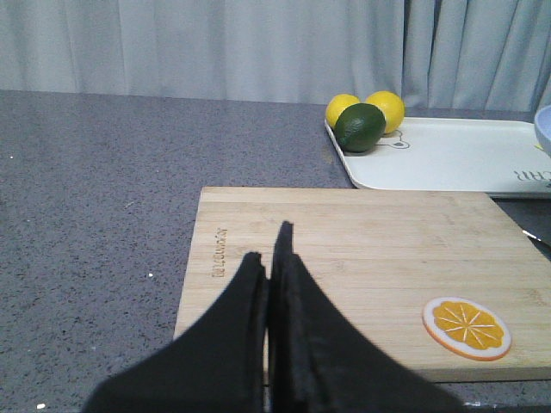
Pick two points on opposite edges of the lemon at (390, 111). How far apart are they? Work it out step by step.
Physical size ≈ 6.2 cm
Edge pixels: (377, 92), (399, 124)
Apparent size = √((399 − 377)² + (124 − 92)²) = 39 px
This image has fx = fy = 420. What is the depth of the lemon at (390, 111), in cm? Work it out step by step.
Distance from the camera = focal length × physical size / apparent size = 420 × 6.2 / 39 = 66.8 cm
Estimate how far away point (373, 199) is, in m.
0.47
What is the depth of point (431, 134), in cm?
70.5
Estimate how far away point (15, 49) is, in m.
0.76
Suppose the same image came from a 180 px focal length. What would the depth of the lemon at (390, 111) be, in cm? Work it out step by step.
Distance from the camera = focal length × physical size / apparent size = 180 × 6.2 / 39 = 28.6 cm
